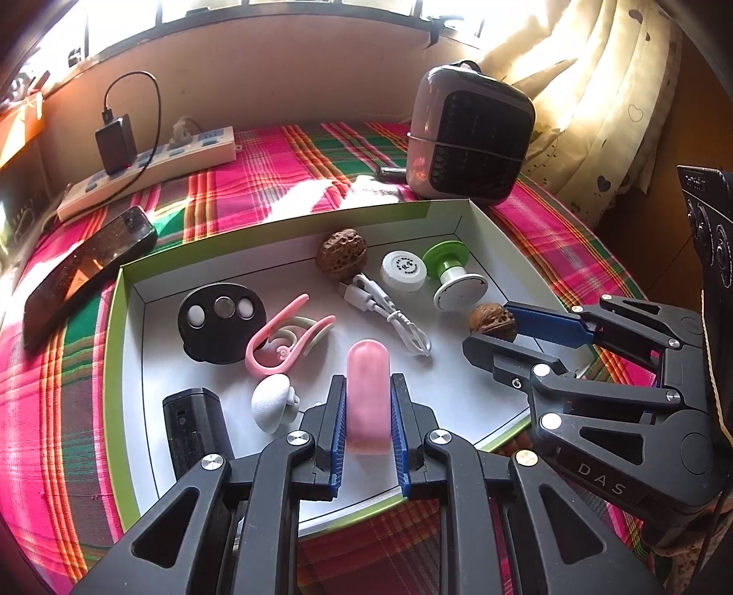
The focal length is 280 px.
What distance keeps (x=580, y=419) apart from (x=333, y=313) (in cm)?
13.2

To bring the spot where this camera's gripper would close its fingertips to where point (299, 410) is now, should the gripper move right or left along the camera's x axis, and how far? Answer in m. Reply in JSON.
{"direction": "left", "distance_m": 0.031}

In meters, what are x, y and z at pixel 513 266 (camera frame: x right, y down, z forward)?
(0.101, -0.031, 0.174)

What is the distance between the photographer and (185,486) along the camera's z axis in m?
0.05

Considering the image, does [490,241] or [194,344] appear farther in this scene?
[490,241]

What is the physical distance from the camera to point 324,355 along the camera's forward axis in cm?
14.3

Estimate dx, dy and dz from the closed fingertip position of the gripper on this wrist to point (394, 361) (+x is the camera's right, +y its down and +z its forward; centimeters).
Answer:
(1.5, -0.8, 1.7)

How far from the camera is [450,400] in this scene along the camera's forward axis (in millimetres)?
138

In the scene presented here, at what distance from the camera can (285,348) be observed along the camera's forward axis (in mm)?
124

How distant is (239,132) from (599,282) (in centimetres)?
52.0

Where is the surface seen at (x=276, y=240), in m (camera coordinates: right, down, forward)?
(-0.053, -0.042, 0.157)

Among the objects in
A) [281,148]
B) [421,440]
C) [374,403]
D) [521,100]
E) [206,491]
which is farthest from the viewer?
[281,148]

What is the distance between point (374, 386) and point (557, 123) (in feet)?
2.08

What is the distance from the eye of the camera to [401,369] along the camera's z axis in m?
0.14

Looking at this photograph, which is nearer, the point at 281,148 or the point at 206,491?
the point at 206,491

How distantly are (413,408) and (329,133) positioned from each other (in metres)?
0.39

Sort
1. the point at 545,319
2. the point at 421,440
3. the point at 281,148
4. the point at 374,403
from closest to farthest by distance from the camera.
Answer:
the point at 421,440 < the point at 374,403 < the point at 545,319 < the point at 281,148

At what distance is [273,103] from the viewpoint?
34.0 centimetres

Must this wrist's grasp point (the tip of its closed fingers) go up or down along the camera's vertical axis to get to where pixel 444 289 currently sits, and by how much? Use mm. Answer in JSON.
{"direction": "up", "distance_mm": 47}

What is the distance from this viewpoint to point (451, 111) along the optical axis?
0.18 m

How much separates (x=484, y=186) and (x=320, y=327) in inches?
8.27

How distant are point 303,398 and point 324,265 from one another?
0.241 feet

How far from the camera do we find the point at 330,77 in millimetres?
334

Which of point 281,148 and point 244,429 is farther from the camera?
point 281,148

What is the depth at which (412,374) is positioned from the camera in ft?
0.47

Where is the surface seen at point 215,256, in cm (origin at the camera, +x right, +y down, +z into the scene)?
(-8.8, -3.2, 14.5)

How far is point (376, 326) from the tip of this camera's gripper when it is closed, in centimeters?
3.9
